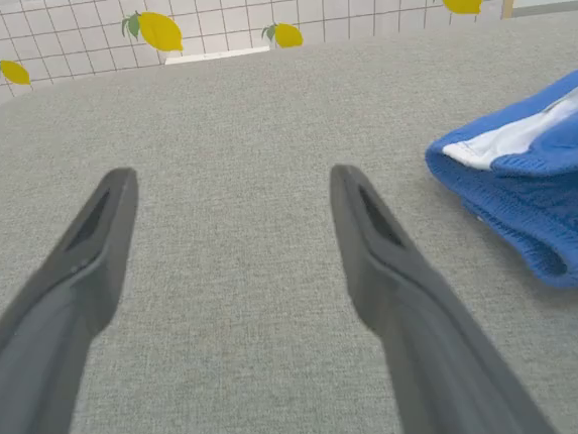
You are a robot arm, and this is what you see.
Which has the larger distance to the camera, the spot at (172, 296) or the spot at (362, 268)?
A: the spot at (172, 296) B: the spot at (362, 268)
A
Which has the larger distance to the camera, the spot at (10, 68) or the spot at (295, 183)?
A: the spot at (10, 68) B: the spot at (295, 183)
A
Which has the larger distance to the camera, the spot at (244, 111) or the spot at (74, 85)?
A: the spot at (74, 85) B: the spot at (244, 111)
A
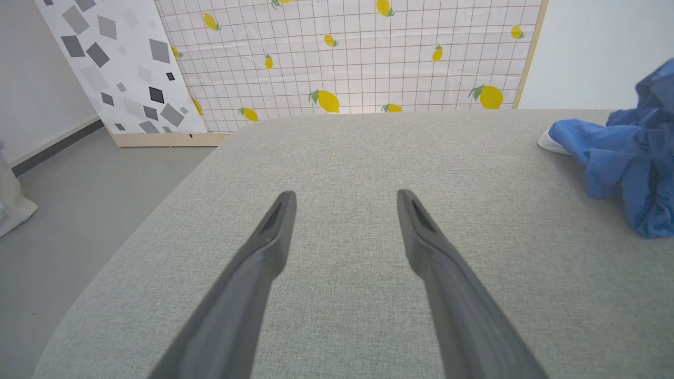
Which has the larger distance to the camera, the spot at (93, 256) or the grey-patterned board at (115, 62)?
A: the spot at (93, 256) B: the grey-patterned board at (115, 62)
B
Which has the larger distance to the camera, the spot at (338, 148) or the lemon-print grid panel at (347, 58)?
A: the lemon-print grid panel at (347, 58) B: the spot at (338, 148)
A
Which has the larger distance to the camera, the spot at (237, 159) or the spot at (485, 227)?
A: the spot at (485, 227) B: the spot at (237, 159)
B
